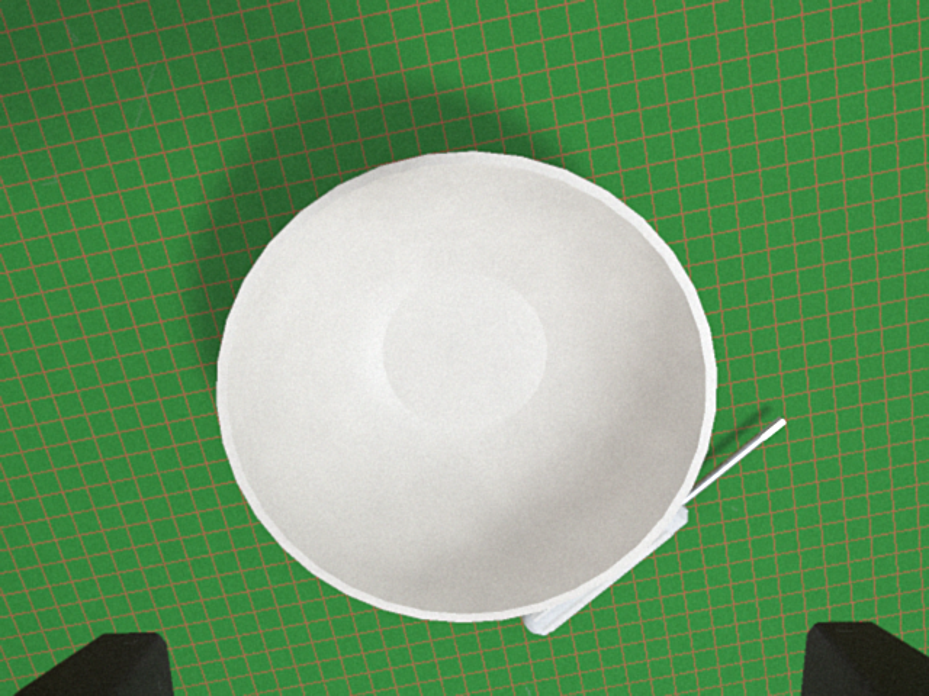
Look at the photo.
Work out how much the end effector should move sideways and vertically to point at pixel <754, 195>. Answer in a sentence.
Go 96 mm to the right and 43 mm up.
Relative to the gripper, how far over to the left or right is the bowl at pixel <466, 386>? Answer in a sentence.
It's 4 mm to the left.
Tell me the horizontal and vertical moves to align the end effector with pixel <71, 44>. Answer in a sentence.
Translate 133 mm to the left and 93 mm up.
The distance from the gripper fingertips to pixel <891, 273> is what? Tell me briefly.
Looks like 254 mm.
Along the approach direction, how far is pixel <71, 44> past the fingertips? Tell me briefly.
197 mm in the pointing direction.
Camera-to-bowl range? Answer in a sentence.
I'd say 311 mm.
